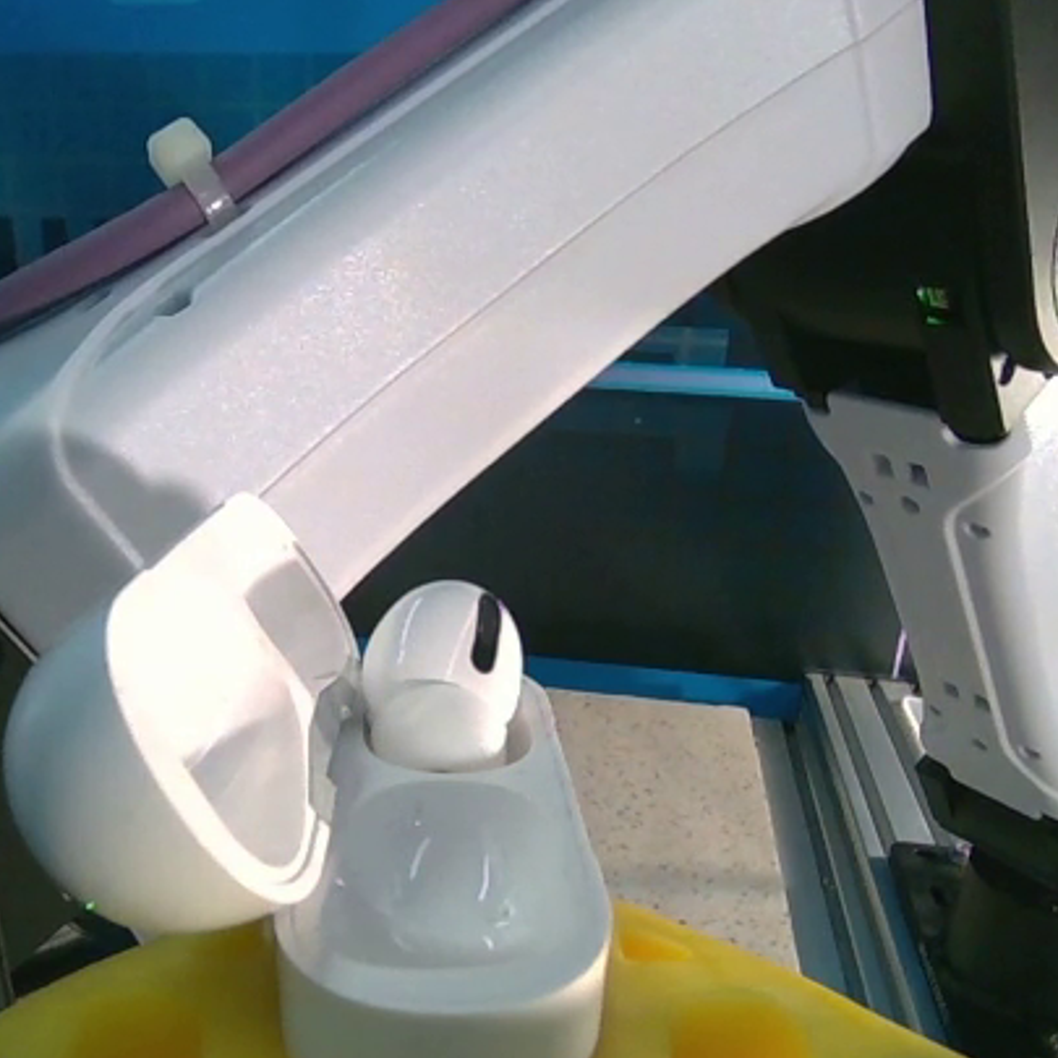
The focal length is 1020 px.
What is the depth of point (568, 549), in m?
0.737
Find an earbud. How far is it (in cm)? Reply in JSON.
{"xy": [445, 657], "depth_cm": 8.7}
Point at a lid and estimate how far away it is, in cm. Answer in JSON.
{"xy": [173, 732], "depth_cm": 5.9}
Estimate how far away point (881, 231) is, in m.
0.216
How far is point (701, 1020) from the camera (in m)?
0.068
